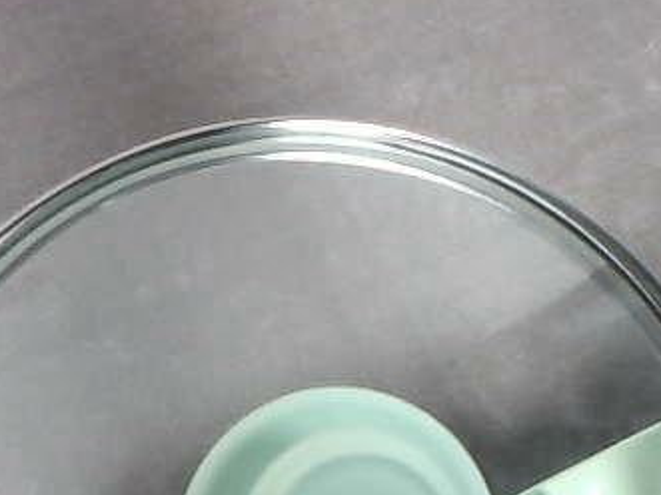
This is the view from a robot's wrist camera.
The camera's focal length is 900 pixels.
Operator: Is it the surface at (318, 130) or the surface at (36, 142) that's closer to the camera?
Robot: surface at (318, 130)
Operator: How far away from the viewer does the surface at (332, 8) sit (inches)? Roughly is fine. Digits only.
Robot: 20
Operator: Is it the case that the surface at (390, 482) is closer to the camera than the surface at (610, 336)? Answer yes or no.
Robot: yes
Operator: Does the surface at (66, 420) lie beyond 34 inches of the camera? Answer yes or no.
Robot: no
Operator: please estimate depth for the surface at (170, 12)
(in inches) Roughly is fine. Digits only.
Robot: 19
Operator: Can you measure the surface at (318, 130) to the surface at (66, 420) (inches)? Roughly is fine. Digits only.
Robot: 11
